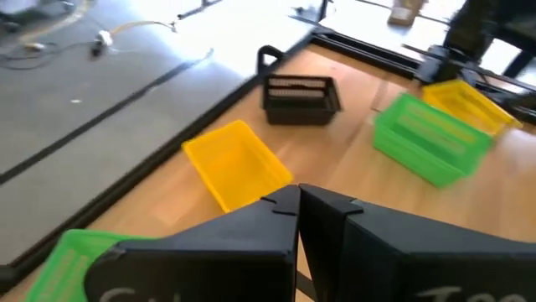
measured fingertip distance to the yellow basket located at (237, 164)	38 cm.
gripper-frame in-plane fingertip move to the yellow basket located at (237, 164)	Left by 7 cm, down by 13 cm.
